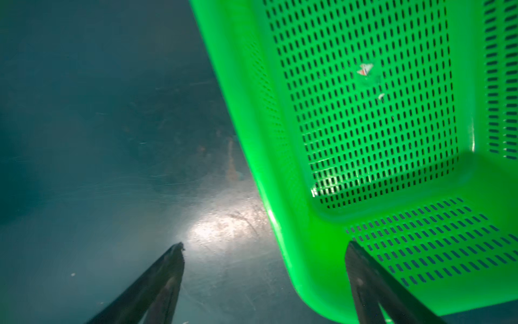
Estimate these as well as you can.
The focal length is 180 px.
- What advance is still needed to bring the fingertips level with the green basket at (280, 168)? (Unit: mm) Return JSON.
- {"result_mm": 64}
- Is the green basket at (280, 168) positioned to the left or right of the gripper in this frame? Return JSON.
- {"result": "right"}
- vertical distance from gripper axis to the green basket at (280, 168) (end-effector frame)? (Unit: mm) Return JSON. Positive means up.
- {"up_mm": 11}
